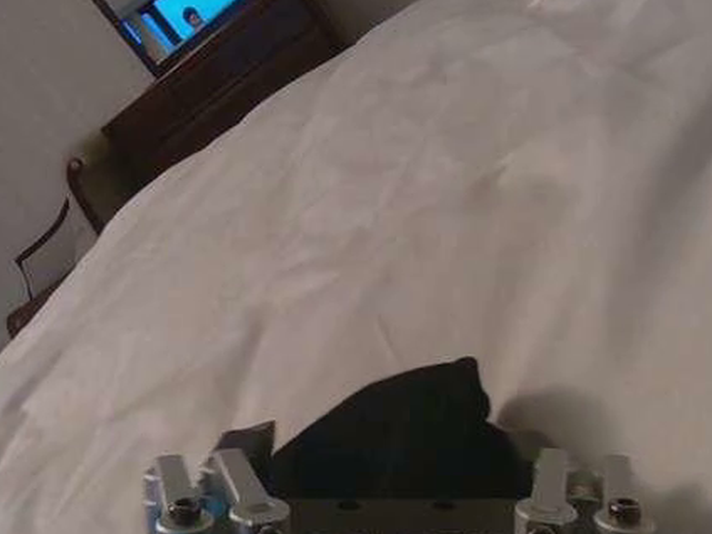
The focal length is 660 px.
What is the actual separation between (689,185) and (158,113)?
10.097 feet

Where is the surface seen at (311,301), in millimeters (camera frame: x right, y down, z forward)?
(-26, 21, 390)

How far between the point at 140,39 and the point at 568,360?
3561 millimetres

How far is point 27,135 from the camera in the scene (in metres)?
3.607

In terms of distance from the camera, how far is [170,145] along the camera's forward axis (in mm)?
3119

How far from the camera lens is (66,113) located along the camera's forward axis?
355.7 cm

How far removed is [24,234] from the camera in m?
3.851

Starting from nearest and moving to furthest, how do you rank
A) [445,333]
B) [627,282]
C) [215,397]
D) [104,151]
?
1. [627,282]
2. [445,333]
3. [215,397]
4. [104,151]

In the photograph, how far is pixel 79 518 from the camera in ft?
1.121

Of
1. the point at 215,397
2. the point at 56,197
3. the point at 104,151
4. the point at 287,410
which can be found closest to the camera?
the point at 287,410

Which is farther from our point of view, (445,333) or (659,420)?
(445,333)

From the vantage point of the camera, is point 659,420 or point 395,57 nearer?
point 659,420

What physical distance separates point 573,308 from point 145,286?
53.5 centimetres

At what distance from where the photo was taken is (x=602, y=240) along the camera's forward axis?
23.7 cm

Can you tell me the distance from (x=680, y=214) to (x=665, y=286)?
31 millimetres

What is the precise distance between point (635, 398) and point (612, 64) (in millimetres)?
250

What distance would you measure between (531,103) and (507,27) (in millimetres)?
194

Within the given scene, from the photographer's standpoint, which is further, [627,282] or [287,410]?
[287,410]

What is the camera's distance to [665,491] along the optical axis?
0.165 metres

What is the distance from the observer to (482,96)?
1.632 feet

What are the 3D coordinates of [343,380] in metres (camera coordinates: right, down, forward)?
(-0.006, 0.049, 0.283)

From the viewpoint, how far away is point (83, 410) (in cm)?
51.3

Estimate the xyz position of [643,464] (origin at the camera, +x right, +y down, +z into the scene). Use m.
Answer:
(0.076, 0.053, 0.173)
